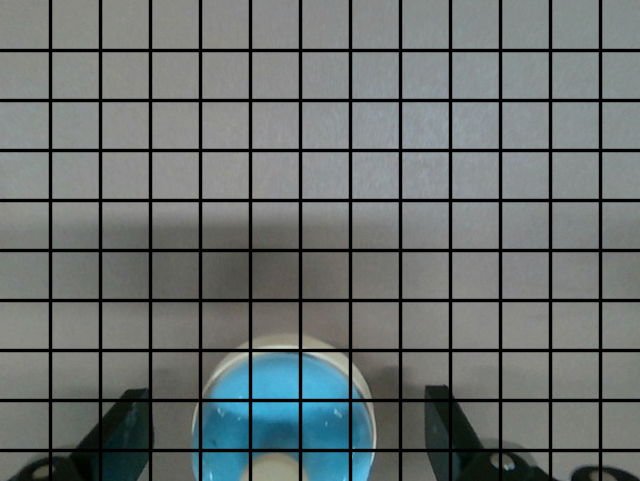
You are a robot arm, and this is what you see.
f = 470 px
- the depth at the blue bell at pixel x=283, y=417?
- 5.4in
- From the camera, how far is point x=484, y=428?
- 6.7in
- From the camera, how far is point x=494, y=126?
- 6.3in
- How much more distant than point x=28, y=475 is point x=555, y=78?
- 2.2in
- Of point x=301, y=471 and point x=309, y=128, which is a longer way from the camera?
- point x=309, y=128
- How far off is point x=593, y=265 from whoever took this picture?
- 6.4in
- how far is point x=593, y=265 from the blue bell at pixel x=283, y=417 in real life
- 4.7in
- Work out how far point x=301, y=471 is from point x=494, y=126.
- 5.0in
